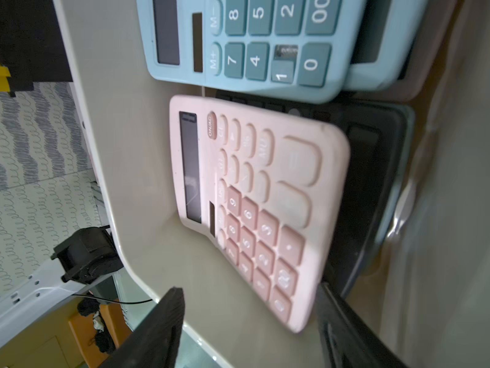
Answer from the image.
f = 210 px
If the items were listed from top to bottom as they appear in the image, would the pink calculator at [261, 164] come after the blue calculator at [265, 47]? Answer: Yes
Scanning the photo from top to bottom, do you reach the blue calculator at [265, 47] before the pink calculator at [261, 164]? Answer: Yes
